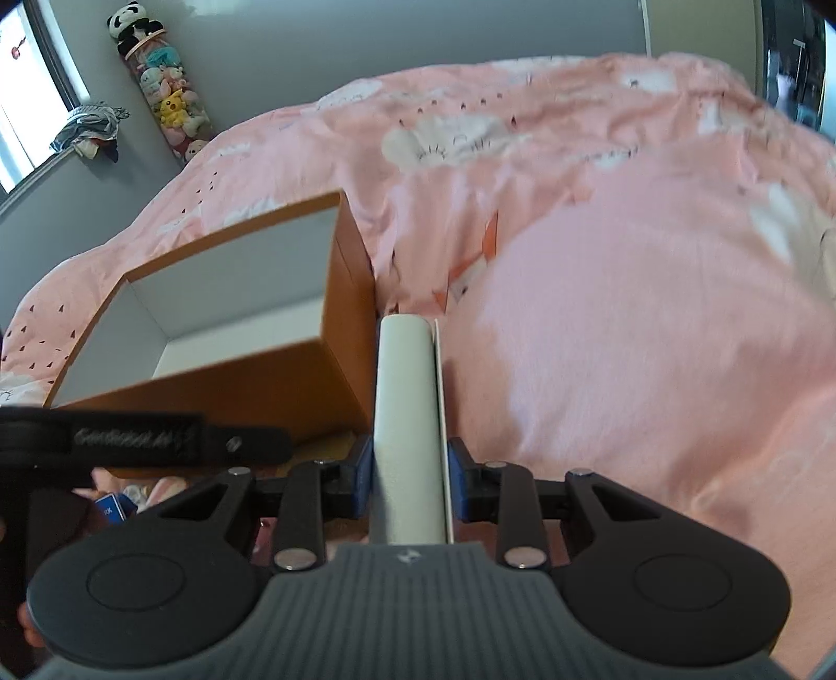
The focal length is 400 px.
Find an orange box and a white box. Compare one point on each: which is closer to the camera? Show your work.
Orange box: pixel (219, 366), depth ≈ 20.9 cm
White box: pixel (408, 418), depth ≈ 13.5 cm
Depths: 13.5 < 20.9
Closer: white box
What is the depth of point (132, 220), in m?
1.481
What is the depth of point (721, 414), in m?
0.106
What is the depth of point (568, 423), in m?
0.138
